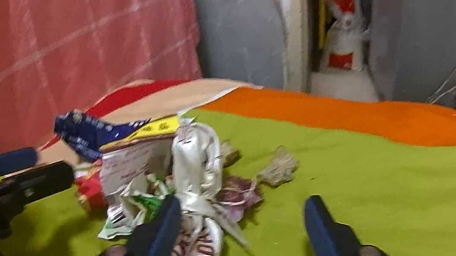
grip width for the small crumpled brownish scrap ... 2 centimeters
point-to-point distance the small crumpled brownish scrap at pixel (280, 168)–the grey box-like appliance at pixel (435, 9) ... 97 centimeters
